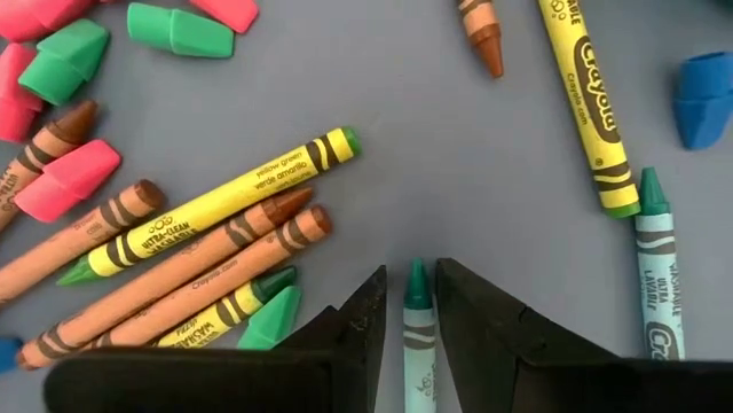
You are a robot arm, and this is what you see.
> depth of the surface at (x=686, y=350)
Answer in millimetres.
Close to 111 millimetres.
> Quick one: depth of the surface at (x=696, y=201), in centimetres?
Estimated at 10.7 centimetres.
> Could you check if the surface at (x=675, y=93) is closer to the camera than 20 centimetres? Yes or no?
yes
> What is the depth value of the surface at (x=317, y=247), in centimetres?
Close to 10.8 centimetres.
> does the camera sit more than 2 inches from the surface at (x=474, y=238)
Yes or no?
yes
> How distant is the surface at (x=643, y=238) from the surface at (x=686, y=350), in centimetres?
~4.0 centimetres
